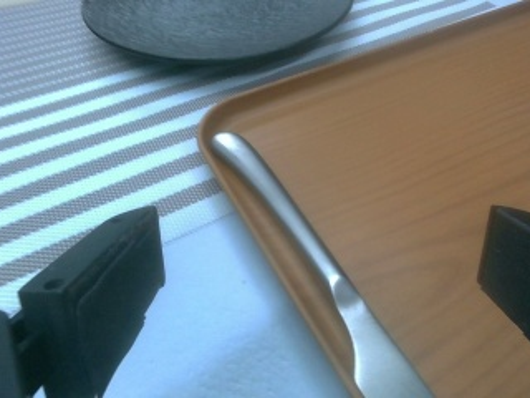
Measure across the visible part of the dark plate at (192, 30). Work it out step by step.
Actual size ≈ 16.0 cm
Edge pixels: (91, 31), (327, 31)
Apparent size = 327 − 91 = 236 px
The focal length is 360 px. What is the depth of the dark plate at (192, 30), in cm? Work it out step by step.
Distance = focal length × actual size ÷ apparent size = 360 × 16.0 ÷ 236 = 24.4 cm
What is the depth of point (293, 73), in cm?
24.7
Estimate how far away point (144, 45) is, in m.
0.237
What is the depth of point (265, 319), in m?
0.146
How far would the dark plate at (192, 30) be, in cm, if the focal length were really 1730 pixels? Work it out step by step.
Distance = focal length × actual size ÷ apparent size = 1730 × 16.0 ÷ 236 = 117.3 cm
